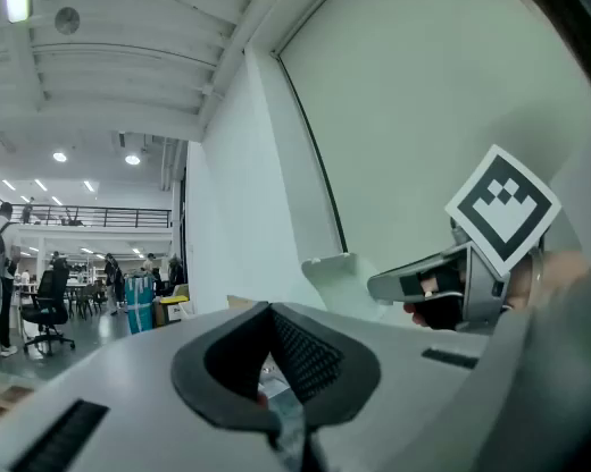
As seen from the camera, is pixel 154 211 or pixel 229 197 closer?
pixel 229 197

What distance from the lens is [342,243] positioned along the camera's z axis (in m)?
0.676

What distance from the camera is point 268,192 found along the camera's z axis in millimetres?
680

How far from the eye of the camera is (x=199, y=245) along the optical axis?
166.2 cm

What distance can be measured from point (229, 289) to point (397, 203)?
100.7 centimetres

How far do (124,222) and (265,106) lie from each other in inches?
270.08

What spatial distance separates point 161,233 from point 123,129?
5.287 m

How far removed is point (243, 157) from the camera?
88.0 centimetres

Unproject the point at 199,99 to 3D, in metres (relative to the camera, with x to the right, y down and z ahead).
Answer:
(-1.041, -1.549, 1.388)

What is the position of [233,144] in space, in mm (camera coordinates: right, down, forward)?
(-407, -620, 1008)

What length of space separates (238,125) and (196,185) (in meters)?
1.231

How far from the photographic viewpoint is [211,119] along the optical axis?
57.36 inches

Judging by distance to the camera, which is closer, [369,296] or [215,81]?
[369,296]

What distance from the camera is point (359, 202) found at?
626mm

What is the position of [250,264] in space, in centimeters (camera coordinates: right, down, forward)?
(-21.2, 14.1, 79.8)

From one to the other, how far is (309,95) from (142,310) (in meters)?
3.238

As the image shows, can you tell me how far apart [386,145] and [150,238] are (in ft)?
23.097

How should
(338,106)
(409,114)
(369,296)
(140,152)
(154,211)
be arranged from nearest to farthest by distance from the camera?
(369,296) < (409,114) < (338,106) < (140,152) < (154,211)

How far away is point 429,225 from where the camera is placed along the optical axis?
463 millimetres

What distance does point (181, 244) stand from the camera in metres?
4.753

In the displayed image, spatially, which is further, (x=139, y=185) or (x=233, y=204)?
(x=139, y=185)

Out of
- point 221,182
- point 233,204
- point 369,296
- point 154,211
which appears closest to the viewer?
point 369,296

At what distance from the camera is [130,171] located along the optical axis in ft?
13.772
